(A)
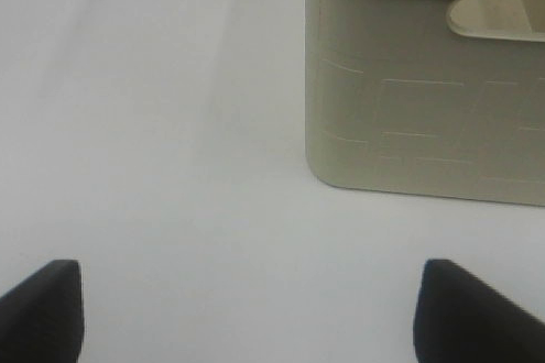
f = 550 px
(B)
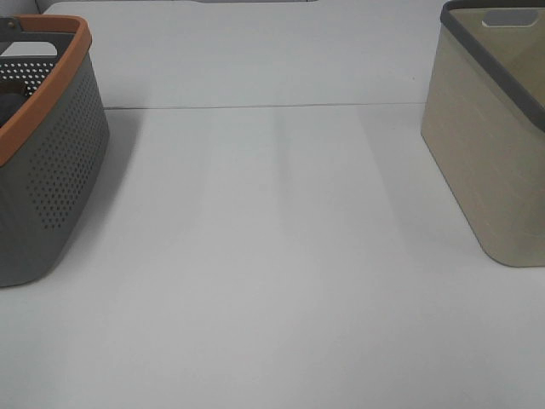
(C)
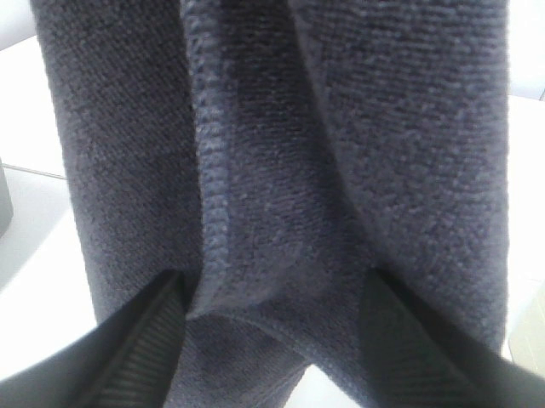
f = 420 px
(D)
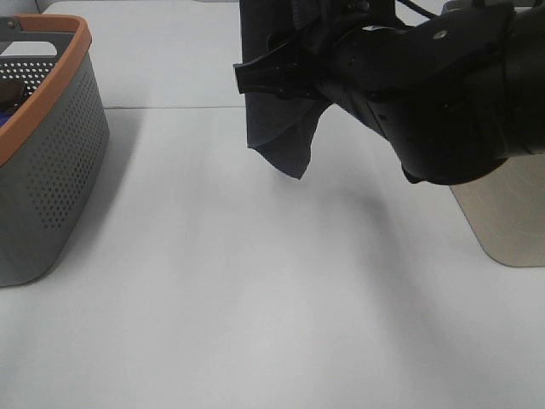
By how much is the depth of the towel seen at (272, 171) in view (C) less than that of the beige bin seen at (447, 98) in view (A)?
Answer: 22.8 cm.
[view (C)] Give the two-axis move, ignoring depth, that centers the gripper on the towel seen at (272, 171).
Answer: Left by 0.0 cm, up by 3.8 cm.
